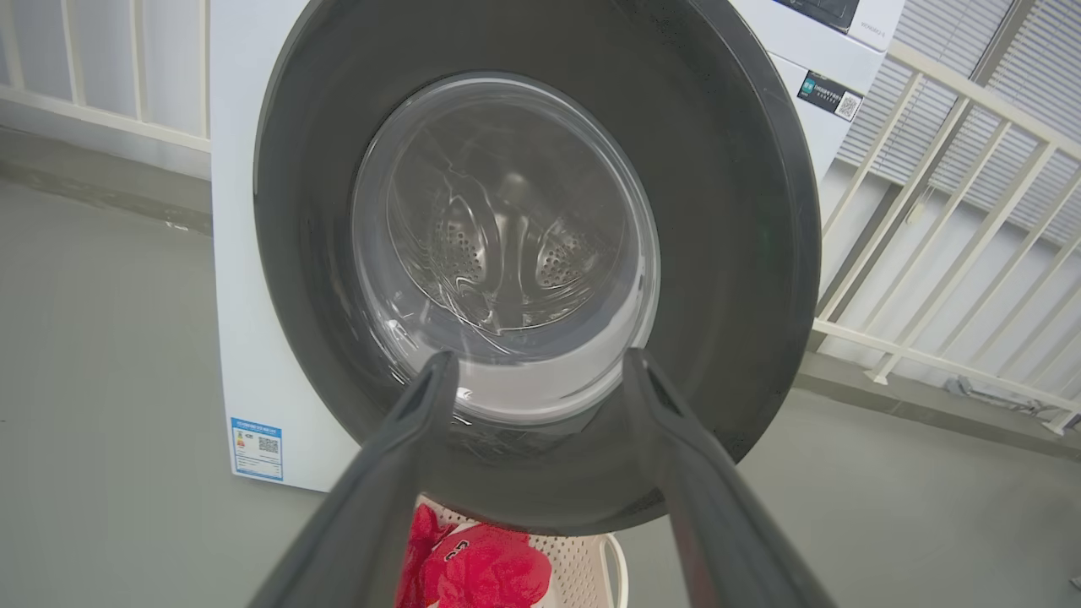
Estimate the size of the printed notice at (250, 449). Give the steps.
Physical size ≈ 6.8 cm
Edge pixels: (233, 450), (281, 449)
Size in pixels = √((281 − 233)² + (450 − 449)²) = 48 px
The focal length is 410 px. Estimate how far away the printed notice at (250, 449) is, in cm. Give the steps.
Depth = focal length × physical size / size in pixels = 410 × 6.8 / 48 = 58.1 cm
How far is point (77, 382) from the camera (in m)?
0.609
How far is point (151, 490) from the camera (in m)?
0.528
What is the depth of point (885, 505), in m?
1.093
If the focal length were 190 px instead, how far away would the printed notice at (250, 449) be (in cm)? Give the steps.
Depth = focal length × physical size / size in pixels = 190 × 6.8 / 48 = 26.9 cm
